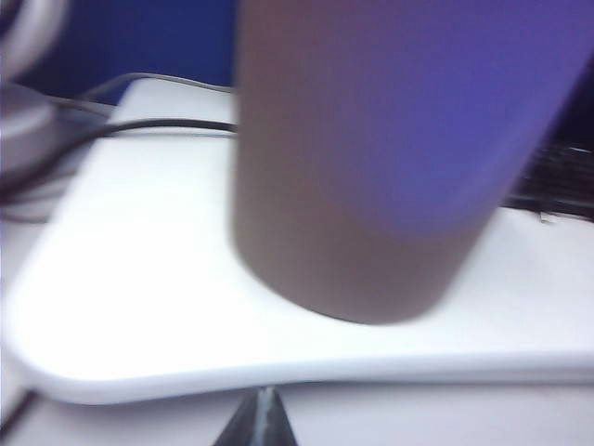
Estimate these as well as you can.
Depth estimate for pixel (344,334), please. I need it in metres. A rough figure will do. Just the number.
0.24
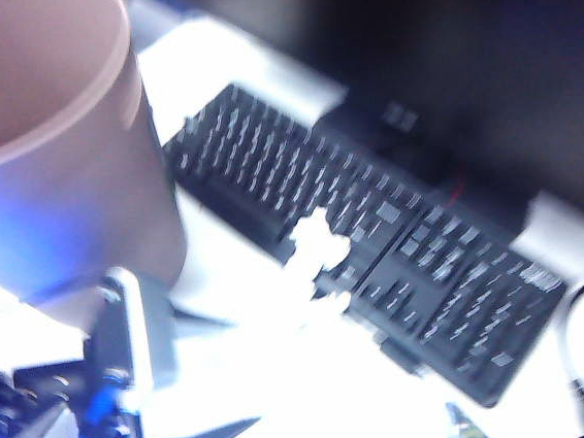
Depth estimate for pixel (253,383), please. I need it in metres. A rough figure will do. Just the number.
0.43
